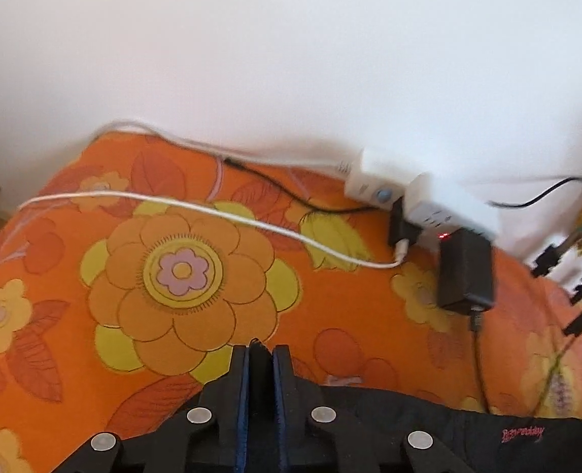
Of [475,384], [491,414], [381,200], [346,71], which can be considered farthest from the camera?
[381,200]

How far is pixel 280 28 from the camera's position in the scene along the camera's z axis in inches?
8.54

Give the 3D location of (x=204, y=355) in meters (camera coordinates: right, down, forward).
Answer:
(-0.051, 0.070, 0.171)

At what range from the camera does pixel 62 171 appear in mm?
266

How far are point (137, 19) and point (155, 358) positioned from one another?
0.298 metres

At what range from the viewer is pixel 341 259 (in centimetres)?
24.2

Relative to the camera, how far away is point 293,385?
89mm

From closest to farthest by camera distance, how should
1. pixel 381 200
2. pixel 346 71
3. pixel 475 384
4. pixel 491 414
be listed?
1. pixel 491 414
2. pixel 475 384
3. pixel 346 71
4. pixel 381 200

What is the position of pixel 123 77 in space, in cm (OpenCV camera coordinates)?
(-17.2, -17.7, 27.1)

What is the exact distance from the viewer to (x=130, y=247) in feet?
0.697

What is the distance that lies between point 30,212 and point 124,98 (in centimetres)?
16.0

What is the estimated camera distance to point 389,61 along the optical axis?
0.710 ft

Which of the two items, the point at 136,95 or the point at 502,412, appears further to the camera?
the point at 136,95

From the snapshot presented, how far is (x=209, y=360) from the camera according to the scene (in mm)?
170

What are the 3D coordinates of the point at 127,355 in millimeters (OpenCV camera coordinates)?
(-98, 70, 160)

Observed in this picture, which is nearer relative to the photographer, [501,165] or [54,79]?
[501,165]

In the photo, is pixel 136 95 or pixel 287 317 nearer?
pixel 287 317

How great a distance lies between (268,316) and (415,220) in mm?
138

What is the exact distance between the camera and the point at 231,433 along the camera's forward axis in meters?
0.068

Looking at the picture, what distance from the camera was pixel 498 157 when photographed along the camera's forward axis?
24.0cm

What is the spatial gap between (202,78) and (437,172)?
0.237m

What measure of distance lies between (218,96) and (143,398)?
0.260 meters

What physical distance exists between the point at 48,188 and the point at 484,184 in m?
0.430
